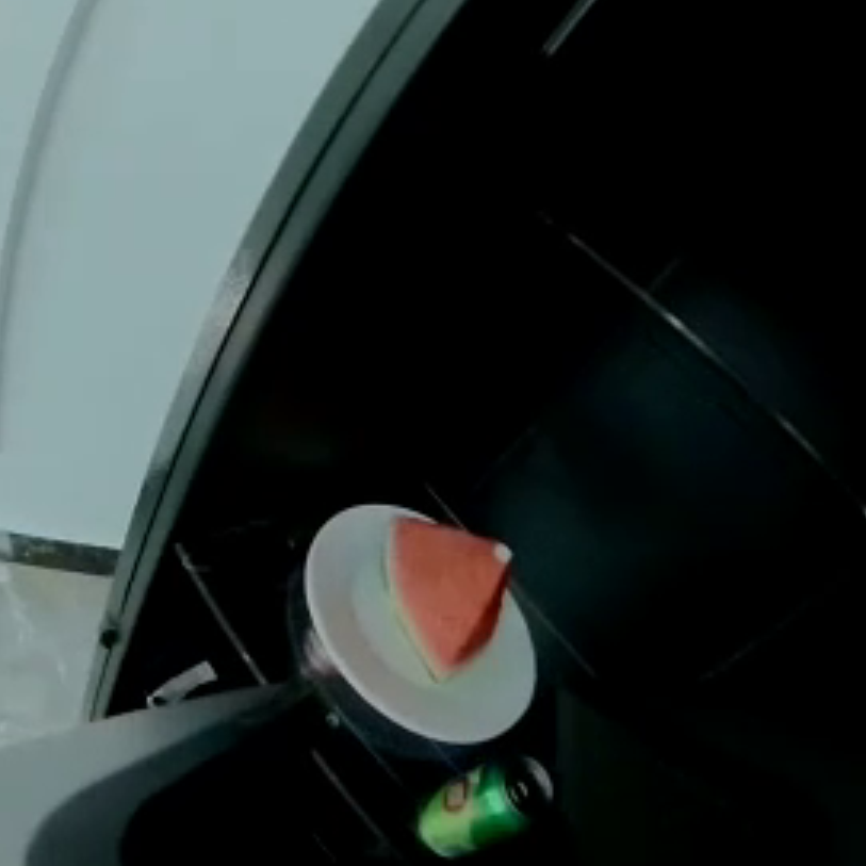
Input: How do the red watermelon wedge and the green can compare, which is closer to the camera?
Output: red watermelon wedge
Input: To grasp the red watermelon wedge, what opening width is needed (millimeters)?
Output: 59
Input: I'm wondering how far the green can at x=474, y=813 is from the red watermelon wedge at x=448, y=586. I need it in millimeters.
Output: 236
